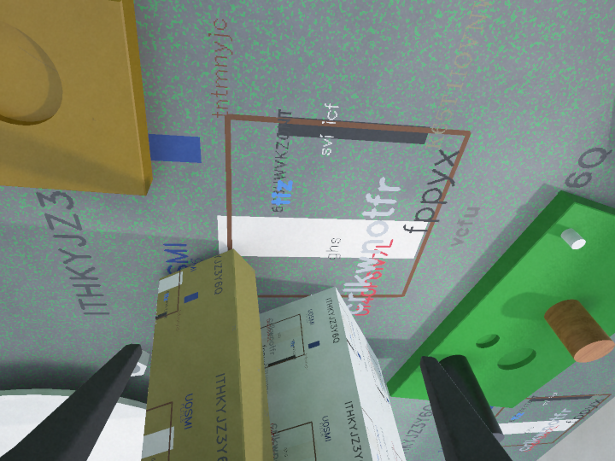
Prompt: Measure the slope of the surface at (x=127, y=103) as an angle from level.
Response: approximately 0°

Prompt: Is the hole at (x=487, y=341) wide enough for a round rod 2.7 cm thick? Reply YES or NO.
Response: NO

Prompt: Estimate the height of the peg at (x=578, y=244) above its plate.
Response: approximately 0.8 cm

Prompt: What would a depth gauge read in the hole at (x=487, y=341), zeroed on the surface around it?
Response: approximately 0.3 cm

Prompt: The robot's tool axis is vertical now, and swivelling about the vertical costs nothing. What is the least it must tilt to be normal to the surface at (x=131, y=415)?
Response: approximately 0°

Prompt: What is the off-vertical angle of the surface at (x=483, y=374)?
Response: approximately 90°

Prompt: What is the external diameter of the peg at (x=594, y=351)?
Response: approximately 2.1 cm

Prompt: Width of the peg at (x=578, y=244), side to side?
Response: approximately 0.6 cm

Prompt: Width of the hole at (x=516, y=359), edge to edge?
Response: approximately 2.6 cm

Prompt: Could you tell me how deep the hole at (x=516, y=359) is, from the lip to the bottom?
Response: approximately 0.4 cm

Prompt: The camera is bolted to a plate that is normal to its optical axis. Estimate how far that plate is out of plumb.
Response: approximately 50°

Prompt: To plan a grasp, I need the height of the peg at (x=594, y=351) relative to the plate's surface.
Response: approximately 2.7 cm

